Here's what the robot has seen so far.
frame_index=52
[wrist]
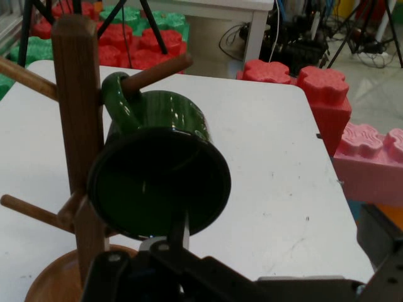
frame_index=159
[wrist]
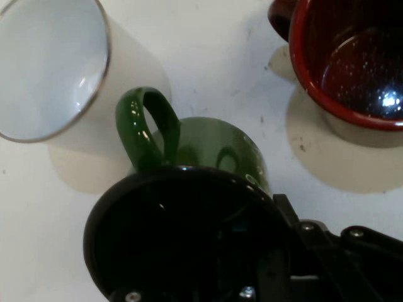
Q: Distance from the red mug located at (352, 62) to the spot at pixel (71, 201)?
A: Approximately 0.25 m.
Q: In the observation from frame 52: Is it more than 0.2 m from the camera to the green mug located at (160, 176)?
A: Yes.
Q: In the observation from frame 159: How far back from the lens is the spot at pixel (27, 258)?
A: Estimated at 0.34 m.
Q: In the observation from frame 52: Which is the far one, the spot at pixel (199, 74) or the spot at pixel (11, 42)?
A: The spot at pixel (199, 74) sits farther back.
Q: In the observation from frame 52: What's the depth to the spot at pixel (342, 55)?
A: Estimated at 2.53 m.
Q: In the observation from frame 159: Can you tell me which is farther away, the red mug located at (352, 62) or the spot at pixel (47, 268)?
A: The spot at pixel (47, 268) is farther.
